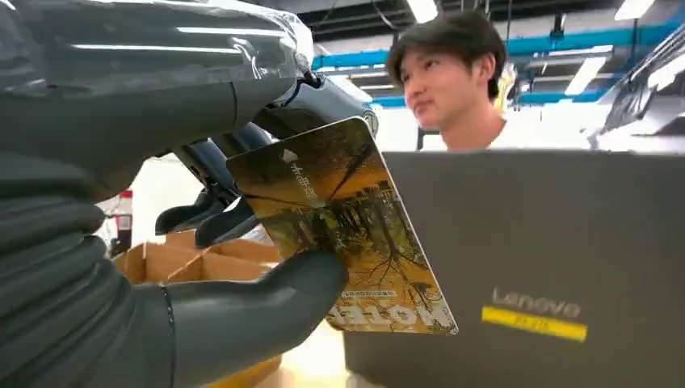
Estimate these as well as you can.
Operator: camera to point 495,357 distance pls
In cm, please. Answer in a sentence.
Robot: The camera is separated from point 495,357 by 29.9 cm.
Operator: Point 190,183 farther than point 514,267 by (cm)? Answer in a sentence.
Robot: The additional distance from the camera to point 190,183, beyond point 514,267, is 39.5 cm.
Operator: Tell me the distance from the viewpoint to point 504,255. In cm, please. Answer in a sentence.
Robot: The depth of point 504,255 is 27.5 cm.
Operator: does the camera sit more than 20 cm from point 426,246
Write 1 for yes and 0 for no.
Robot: 1
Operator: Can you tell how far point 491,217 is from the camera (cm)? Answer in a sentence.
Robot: Point 491,217 appears at a camera distance of 27.2 cm.
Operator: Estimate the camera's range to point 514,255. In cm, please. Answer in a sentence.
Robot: The camera sees point 514,255 at a depth of 27.1 cm.
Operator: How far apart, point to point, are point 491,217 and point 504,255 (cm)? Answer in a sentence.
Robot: The real-world distance between point 491,217 and point 504,255 is approximately 3.2 cm.
